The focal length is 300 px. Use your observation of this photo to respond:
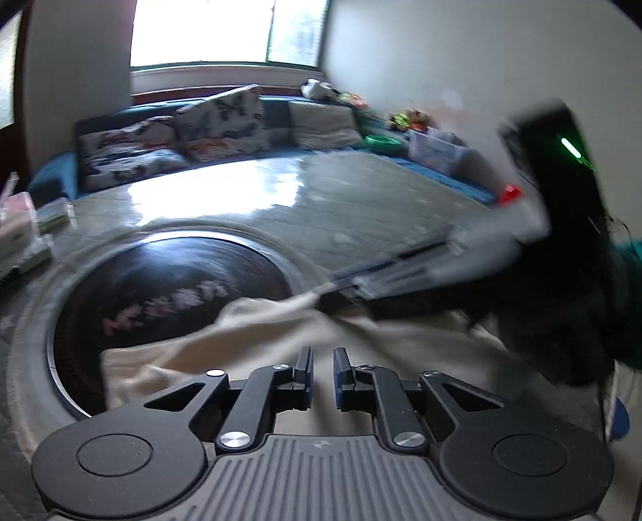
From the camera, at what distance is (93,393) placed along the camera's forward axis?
5.73 inches

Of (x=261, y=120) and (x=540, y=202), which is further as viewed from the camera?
(x=261, y=120)

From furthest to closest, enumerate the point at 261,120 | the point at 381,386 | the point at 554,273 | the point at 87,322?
the point at 261,120 > the point at 87,322 > the point at 554,273 > the point at 381,386

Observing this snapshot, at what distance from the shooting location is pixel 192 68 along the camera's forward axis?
188.3cm

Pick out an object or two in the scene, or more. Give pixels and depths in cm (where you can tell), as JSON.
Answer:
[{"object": "red stool", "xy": [510, 194]}, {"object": "cream garment", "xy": [249, 341], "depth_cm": 18.2}, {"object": "black round inset", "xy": [160, 289], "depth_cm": 23.6}]

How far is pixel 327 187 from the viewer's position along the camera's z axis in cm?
47.3

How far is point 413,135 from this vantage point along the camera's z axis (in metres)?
1.99

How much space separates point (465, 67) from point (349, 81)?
1.27 meters

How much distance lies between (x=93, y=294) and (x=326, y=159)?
53.8 centimetres

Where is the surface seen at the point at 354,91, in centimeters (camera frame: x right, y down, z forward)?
(32.0, -192.0, 255.1)

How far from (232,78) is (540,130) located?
9.474 feet

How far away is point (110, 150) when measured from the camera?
1.23 m

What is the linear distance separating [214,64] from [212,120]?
111.9 cm

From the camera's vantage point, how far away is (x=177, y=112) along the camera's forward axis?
1.46 meters

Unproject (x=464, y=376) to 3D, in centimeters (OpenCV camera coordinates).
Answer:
(9.3, 6.2, 17.2)

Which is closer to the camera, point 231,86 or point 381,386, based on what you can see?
point 381,386

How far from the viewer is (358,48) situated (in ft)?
7.50

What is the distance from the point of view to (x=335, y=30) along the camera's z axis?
2367mm
